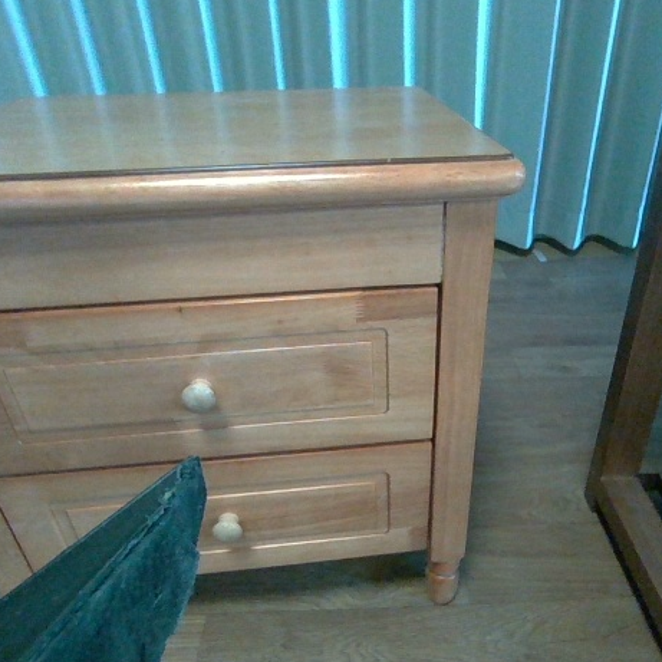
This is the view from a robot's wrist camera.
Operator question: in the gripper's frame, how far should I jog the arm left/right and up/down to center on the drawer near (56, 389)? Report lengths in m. 0.25 m left; 0.17 m down
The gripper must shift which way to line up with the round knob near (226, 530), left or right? left
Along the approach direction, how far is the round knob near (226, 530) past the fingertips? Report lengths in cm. 27 cm
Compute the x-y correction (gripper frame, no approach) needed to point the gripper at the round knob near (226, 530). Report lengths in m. 0.15 m left; 0.32 m down
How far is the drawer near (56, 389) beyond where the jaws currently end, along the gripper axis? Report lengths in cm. 27 cm
